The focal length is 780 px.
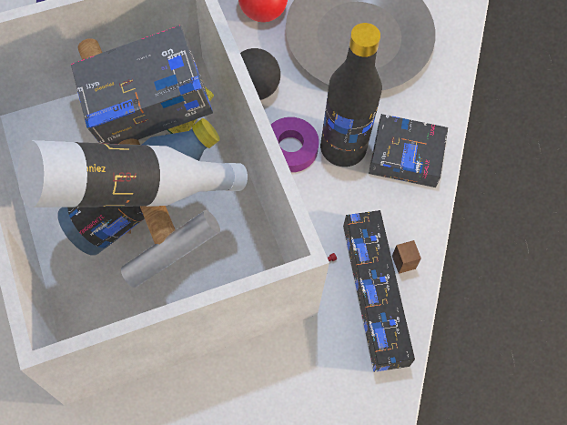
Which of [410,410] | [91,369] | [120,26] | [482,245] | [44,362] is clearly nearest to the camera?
[44,362]

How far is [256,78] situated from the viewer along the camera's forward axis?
96.7cm

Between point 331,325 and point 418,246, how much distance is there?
0.147 metres

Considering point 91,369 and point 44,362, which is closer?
point 44,362

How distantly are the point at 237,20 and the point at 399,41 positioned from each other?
22.7 cm

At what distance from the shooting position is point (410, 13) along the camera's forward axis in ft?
3.521

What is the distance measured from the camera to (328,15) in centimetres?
107.8

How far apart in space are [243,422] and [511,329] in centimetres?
103.8

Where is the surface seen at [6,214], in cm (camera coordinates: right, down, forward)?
(-28.8, 0.2, 80.8)

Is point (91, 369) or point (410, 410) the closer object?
point (91, 369)

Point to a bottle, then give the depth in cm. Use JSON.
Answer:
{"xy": [116, 175], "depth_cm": 71.2}

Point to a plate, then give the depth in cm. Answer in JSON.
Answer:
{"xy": [335, 19], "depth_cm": 107.5}

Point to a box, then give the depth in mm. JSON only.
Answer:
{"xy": [378, 291], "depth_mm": 879}

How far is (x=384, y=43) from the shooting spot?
1.060 metres

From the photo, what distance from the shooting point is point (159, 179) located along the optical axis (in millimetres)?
742

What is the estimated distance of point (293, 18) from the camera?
1058 millimetres

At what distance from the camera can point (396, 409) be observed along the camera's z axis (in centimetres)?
86.0

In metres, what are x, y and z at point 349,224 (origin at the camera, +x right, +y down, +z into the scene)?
(0.077, 0.014, 0.913)

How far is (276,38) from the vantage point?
106.4 centimetres

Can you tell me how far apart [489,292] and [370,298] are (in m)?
0.965
